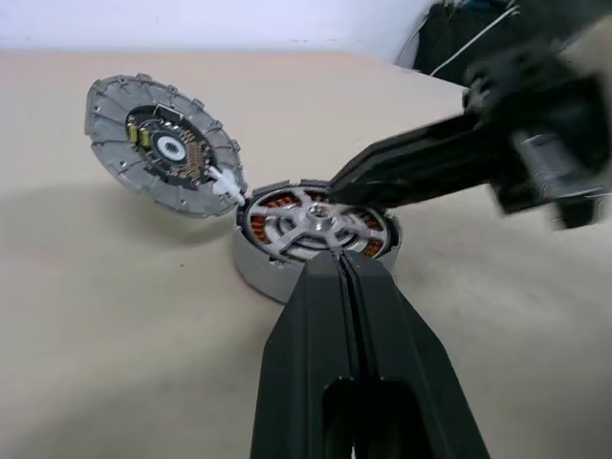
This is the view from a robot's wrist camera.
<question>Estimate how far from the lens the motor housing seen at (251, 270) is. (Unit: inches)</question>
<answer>about 7.2 inches</answer>
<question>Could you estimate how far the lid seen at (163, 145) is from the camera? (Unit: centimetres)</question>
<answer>about 19.3 centimetres</answer>
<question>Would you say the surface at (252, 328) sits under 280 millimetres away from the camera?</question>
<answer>yes</answer>
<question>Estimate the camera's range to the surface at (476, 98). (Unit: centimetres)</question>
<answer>about 15.3 centimetres</answer>
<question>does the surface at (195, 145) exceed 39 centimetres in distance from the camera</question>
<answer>no</answer>
